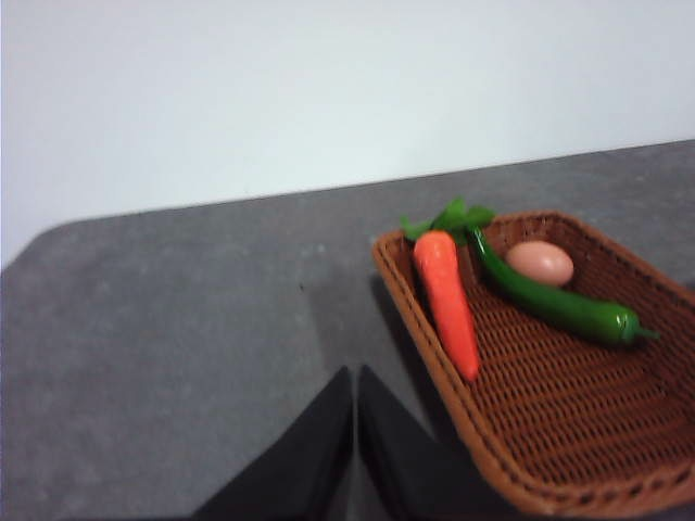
(1) In image terms, which way, right or left, should the gripper shift to go from the red-orange carrot over to the beige egg at x=541, y=261?
Solution: Right
(2) If someone meant to list the beige egg at x=541, y=261 and the red-orange carrot from left to right but mistakenly went right to left, which would they name first, the beige egg at x=541, y=261 or the red-orange carrot?
Solution: The beige egg
(3) Sliding the brown wicker basket at x=578, y=428 straight sideways out of the frame, which way is the longer trip, right or left?
Solution: Left
(4) Suppose another picture is butted against this photo's right edge. Is the green pepper at x=606, y=322 nearer that shared border than the opposite edge?
Solution: Yes
